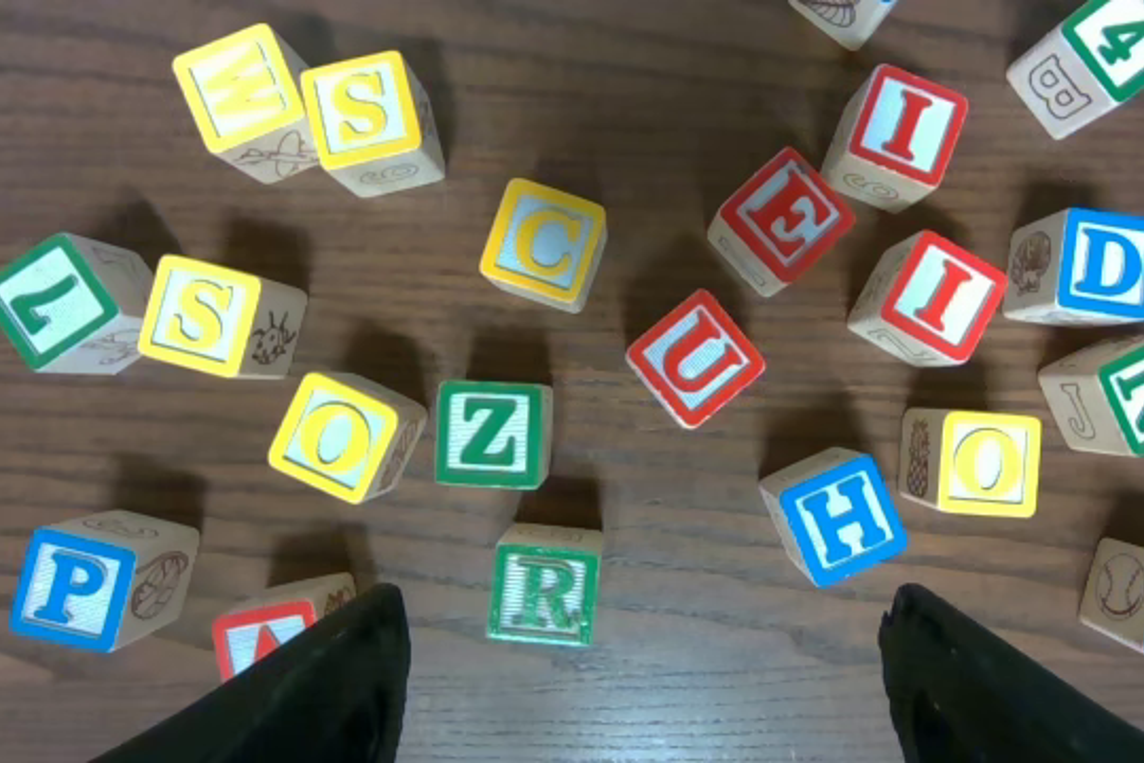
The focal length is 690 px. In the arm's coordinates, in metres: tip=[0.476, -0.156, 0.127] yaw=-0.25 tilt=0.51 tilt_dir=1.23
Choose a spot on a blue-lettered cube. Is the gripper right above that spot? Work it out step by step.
Blue-lettered cube: at (827, 497)
Where the gripper would land: (615, 505)
Offset right in the image ≈ 0.060 m
Offset up in the image ≈ 0.007 m
Image right, in the arm's axes = (cos(yaw), sin(yaw)) = (cos(-0.25), sin(-0.25)) = (0.969, -0.247)
Image up, in the arm's axes = (-sin(yaw), cos(yaw)) = (0.247, 0.969)
Move = offset right × image right + offset up × image up = 0.060 × (0.969, -0.247) + 0.007 × (0.247, 0.969) = (0.060, -0.008) m
Target = tip + move = (0.476, -0.156) + (0.060, -0.008) = (0.536, -0.164) m
Distance to move = √(0.060² + (-0.008)²) = 0.061 m
Lined up (within 0.02 m)? 0.061 ≥ 0.02, so no
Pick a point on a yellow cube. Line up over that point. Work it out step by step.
Yellow cube: at (547, 234)
Where the gripper would land: (615, 505)
Offset right in the image ≈ -0.021 m
Offset up in the image ≈ 0.081 m
Image right, in the arm's axes = (cos(yaw), sin(yaw)) = (cos(-0.25), sin(-0.25)) = (0.969, -0.247)
Image up, in the arm's axes = (-sin(yaw), cos(yaw)) = (0.247, 0.969)
Move = offset right × image right + offset up × image up = -0.021 × (0.969, -0.247) + 0.081 × (0.247, 0.969) = (0.000, 0.084) m
Target = tip + move = (0.476, -0.156) + (0.000, 0.084) = (0.476, -0.072) m
Distance to move = √(0.000² + 0.084²) = 0.084 m
Already lined up (within 0.02 m)? 0.084 ≥ 0.02, so no
